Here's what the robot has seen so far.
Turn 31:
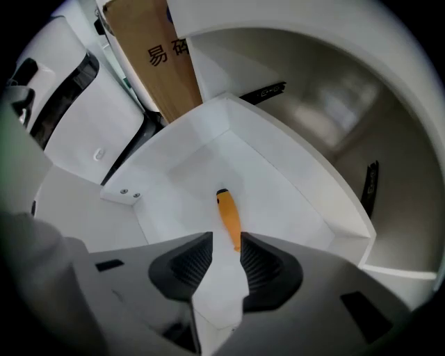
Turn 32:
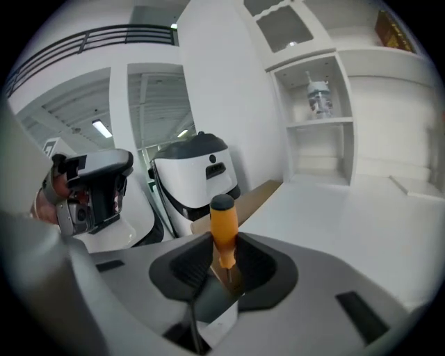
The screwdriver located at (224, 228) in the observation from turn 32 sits 0.097 m from the camera.
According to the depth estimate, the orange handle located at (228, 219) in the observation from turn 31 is 0.151 m from the camera.
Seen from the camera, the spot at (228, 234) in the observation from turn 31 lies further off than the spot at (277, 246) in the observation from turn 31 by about 0.085 m.
